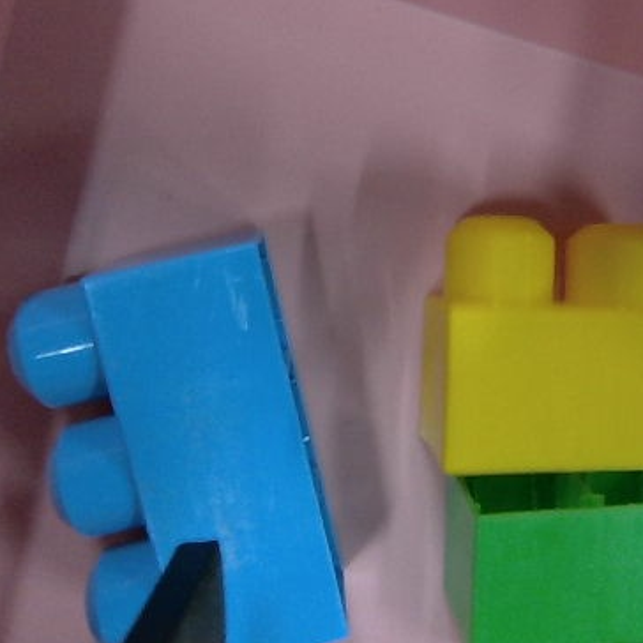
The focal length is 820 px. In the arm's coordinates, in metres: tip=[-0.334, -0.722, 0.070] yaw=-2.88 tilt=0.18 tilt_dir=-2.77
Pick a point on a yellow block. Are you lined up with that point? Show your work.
Yellow block: pixel (580, 382)
Spot straight below the gripper: (425, 454)
Error right in the picture ≈ 0.035 m
Error up in the picture ≈ 0.023 m
Picture right, in the arm's axes = (cos(yaw), sin(yaw)) = (cos(-2.88), sin(-2.88)) = (-0.966, -0.259)
Picture up, in the arm's axes = (-sin(yaw), cos(yaw)) = (0.259, -0.966)
Move = error right × picture right + error up × picture up = 0.035 × (-0.966, -0.259) + 0.023 × (0.259, -0.966) = (-0.028, -0.031) m
Goal = tip + move = (-0.334, -0.722) + (-0.028, -0.031) = (-0.362, -0.753) m
Length of the move = √((-0.028)² + (-0.031)²) = 0.042 m
Lined up (within 0.02 m)? 0.042 ≥ 0.02, so no
